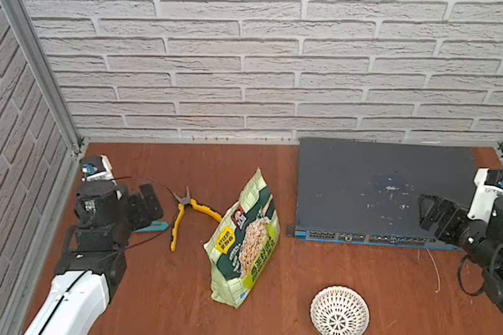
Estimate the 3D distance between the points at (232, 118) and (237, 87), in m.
0.103
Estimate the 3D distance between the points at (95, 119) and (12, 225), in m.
0.366
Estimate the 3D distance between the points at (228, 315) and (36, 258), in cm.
49.0
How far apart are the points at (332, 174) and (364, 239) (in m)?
0.187
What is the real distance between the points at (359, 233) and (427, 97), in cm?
41.5
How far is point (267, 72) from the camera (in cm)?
110.5
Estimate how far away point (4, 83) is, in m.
0.944
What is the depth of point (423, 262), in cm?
100.9
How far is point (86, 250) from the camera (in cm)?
66.3
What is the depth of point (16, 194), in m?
0.995
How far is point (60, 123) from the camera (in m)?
1.182
